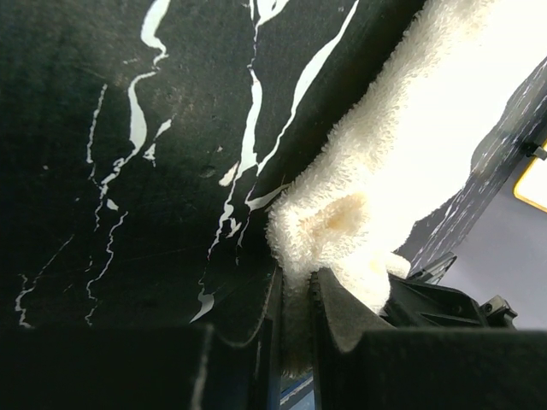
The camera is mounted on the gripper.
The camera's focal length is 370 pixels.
Input: The point at (46, 307) is how far from the point at (270, 150)?
[A] 1.9 cm
[B] 3.5 cm
[C] 6.7 cm
Output: C
Input: The point at (118, 192) is how far from the point at (49, 209)?
[A] 1.3 cm
[B] 2.3 cm
Output: A
Input: The point at (114, 43) is how far from the point at (514, 28)?
[A] 4.2 cm
[B] 12.5 cm
[C] 7.3 cm
Output: B
Input: What distance is the point at (17, 278) from the camera at?
[A] 7.6 cm
[B] 4.2 cm
Output: A
Input: Distance of the point at (46, 307) from the lens?
[A] 8.5 cm
[B] 16.9 cm
Output: A
